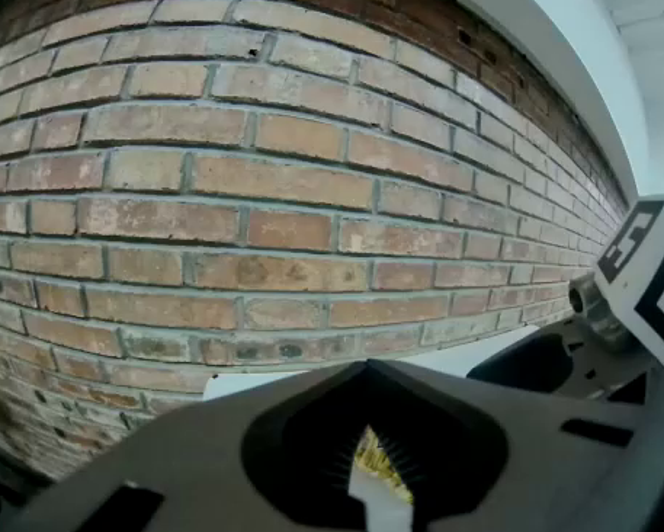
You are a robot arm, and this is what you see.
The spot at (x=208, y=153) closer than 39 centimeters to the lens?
Yes.
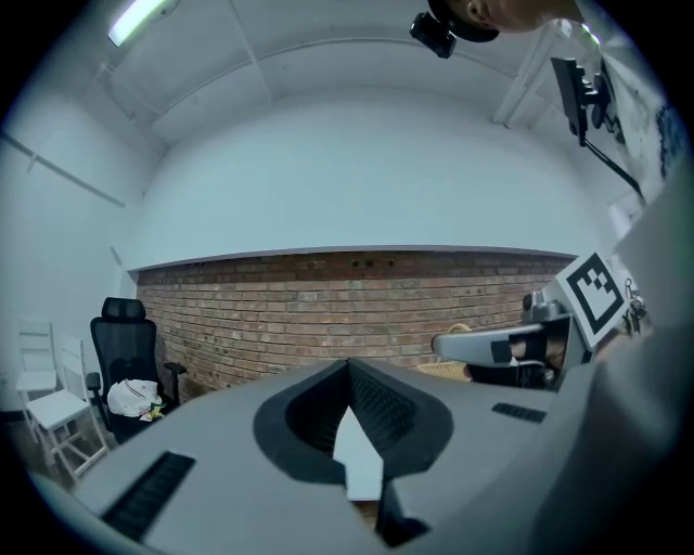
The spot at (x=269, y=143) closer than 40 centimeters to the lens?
No.
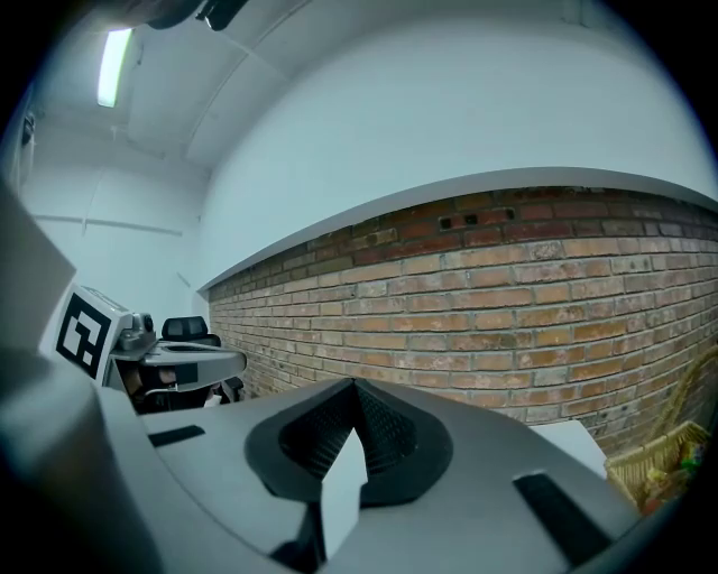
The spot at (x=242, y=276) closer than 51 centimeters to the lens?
No.
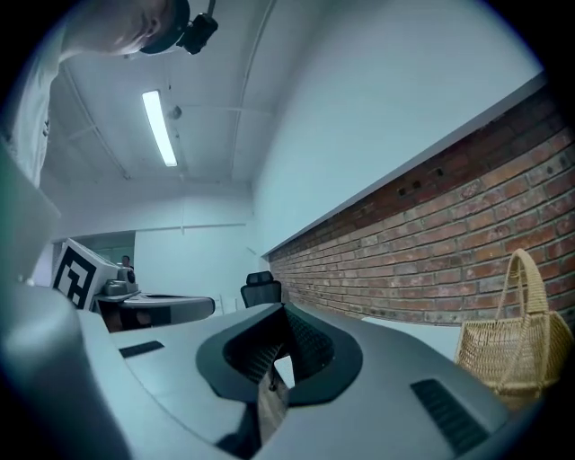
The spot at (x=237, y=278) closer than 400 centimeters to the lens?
Yes.
